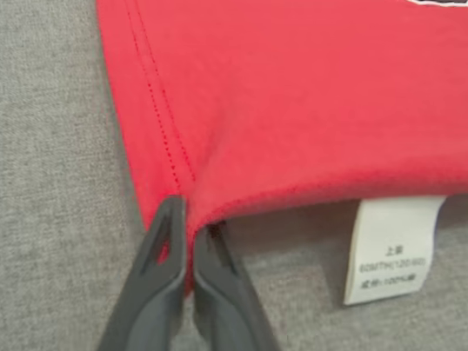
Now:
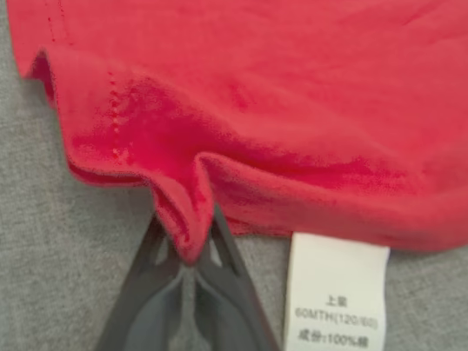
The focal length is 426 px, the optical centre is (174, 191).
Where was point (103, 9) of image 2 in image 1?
[190, 49]
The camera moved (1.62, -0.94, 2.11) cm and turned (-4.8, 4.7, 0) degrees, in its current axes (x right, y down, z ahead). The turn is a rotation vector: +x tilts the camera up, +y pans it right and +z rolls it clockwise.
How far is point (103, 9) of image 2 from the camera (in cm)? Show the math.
Match in image 1: (190, 49)
Lens distortion: small
Corrected for the turn = (190, 49) rotated by (4.8, -4.7, 0) degrees = (155, 8)
Disparity in x = 155 − 103 = 52 px
Pixels from centre = 155 − 174 = -19 px
Depth = (focal length × move right − pixels from centre × move ahead) / disparity = (426 × 1.62 − (-19) × 2.11) / 52 = (690.12 − (-40.09)) / 52 = 730.21 / 52 = 14.0 cm
